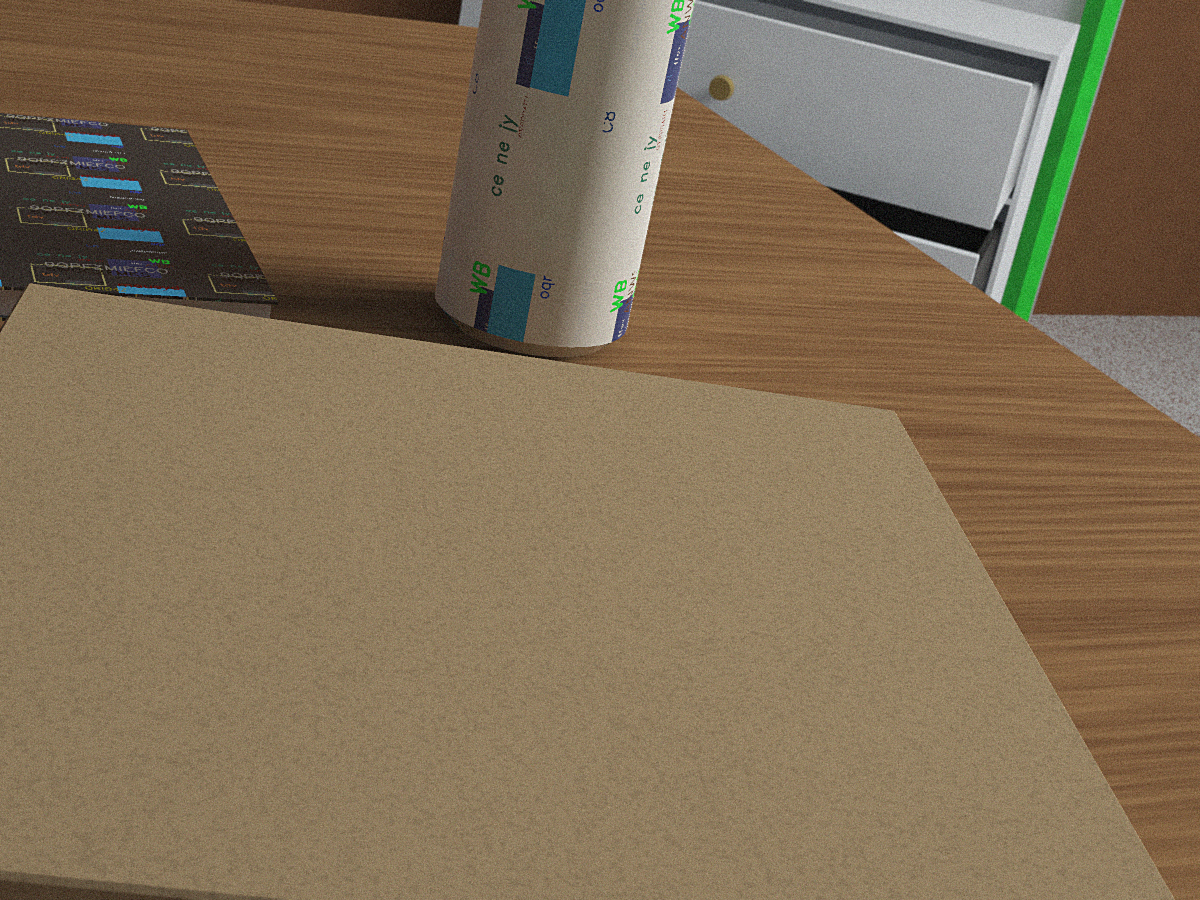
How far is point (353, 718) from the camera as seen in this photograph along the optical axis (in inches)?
10.90

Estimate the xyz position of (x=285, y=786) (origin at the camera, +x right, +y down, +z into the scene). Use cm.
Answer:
(-4.3, 4.6, 25.8)

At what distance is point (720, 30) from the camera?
6.555 feet

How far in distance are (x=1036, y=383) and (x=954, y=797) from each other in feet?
1.32

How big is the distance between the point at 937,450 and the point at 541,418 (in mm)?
228

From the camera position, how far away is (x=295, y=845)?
9.70 inches

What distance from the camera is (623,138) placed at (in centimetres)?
57.2

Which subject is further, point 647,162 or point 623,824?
point 647,162

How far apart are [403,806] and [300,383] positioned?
14.8cm

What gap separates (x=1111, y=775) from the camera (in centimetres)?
42.5

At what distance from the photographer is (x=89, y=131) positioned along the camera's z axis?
696 millimetres

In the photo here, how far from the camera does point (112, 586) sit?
299 mm

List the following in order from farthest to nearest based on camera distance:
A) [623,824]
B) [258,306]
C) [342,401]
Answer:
[258,306] > [342,401] > [623,824]

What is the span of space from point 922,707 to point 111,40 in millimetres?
670

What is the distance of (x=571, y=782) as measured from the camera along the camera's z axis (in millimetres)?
272

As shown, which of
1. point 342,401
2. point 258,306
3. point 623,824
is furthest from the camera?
point 258,306

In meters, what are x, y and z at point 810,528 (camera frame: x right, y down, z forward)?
(0.041, 0.015, 0.370)

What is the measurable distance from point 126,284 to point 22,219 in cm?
5.9

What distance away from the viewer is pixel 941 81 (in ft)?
6.38

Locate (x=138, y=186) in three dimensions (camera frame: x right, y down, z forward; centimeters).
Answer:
(-15.9, -9.1, 64.7)

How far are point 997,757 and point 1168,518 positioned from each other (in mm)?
296

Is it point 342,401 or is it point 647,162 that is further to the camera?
point 647,162

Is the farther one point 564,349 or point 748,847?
point 564,349
